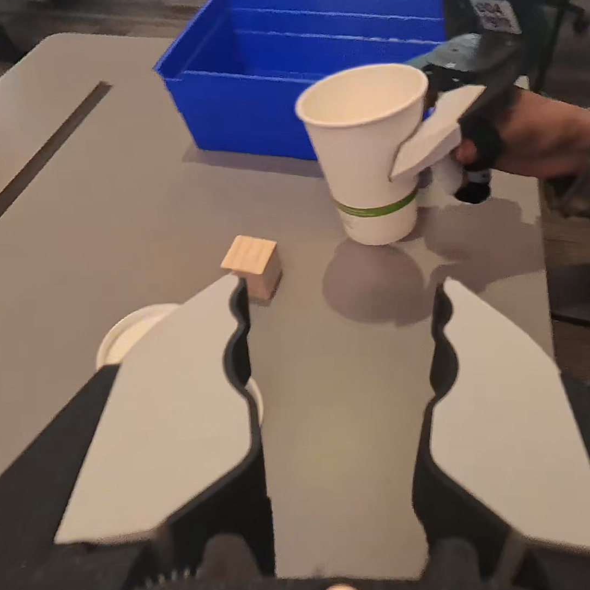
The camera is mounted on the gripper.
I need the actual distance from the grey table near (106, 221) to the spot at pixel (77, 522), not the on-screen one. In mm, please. 485 millimetres
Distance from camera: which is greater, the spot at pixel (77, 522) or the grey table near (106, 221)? the grey table near (106, 221)
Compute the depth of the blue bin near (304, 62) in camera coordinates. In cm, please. 62.9 centimetres
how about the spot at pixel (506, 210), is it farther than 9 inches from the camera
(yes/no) yes
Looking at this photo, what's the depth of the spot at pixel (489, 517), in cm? 6.0 centimetres
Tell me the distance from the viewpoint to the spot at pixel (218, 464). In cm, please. 7.1 centimetres
